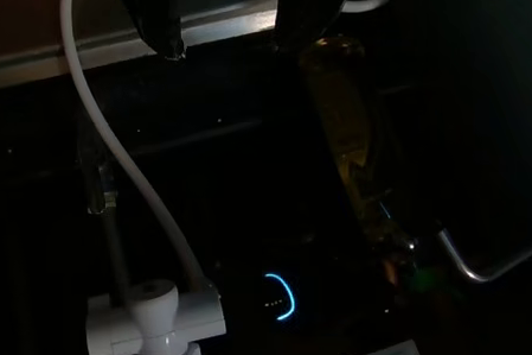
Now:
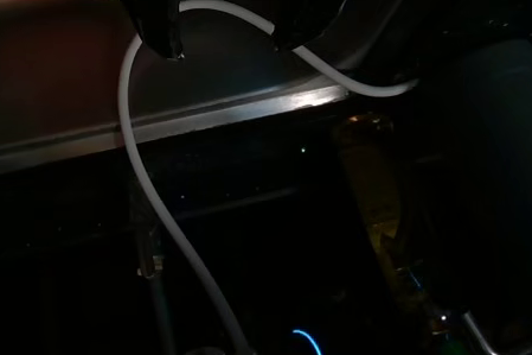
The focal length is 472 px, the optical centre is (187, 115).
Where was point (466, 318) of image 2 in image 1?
[441, 237]
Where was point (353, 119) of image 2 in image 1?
[322, 42]
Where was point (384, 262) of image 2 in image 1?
[352, 192]
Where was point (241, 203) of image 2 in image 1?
[201, 137]
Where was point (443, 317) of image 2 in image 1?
[412, 246]
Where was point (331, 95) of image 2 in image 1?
hidden
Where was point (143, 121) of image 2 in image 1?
[90, 44]
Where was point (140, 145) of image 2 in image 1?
[87, 71]
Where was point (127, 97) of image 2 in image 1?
[70, 16]
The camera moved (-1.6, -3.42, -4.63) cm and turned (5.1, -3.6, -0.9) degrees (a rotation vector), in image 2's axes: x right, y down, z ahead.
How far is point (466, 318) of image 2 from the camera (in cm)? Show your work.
Match in image 1: (441, 237)
Lens distortion: small
Corrected for the turn = (441, 237) rotated by (-5.1, 3.6, 0.9) degrees = (486, 293)
Parallax in y = 293 − 318 = -25 px
Pixels from centre = 293 − 115 = 178 px
Depth = (focal length × move down − pixels from centre × move ahead) / parallax = (472 × (-3.42) − 178 × (-4.63)) / (-25) = (-1614.24 − (-824.14)) / (-25) = -790.1 / (-25) = 31.6 cm
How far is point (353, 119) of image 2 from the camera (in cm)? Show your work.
Match in image 1: (322, 42)
Lens distortion: small
Corrected for the turn = (322, 42) rotated by (-5.1, 3.6, 0.9) degrees = (354, 86)
Parallax in y = 86 − 119 = -33 px
Pixels from centre = 86 − 115 = -29 px
Depth = (focal length × move down − pixels from centre × move ahead) / parallax = (472 × (-3.42) − (-29) × (-4.63)) / (-33) = (-1614.24 − 134.27) / (-33) = -1748.51 / (-33) = 53.0 cm
